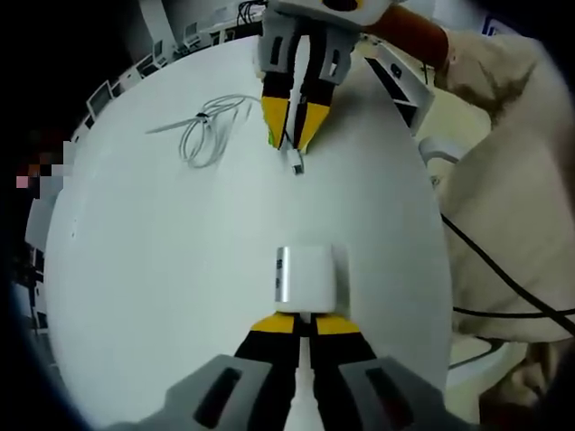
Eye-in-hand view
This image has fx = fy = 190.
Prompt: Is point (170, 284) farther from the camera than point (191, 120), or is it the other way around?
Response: point (191, 120)

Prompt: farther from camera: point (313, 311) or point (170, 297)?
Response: point (170, 297)

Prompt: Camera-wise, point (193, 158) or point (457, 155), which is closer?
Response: point (193, 158)

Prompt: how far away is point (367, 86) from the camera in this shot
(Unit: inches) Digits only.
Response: 8.7

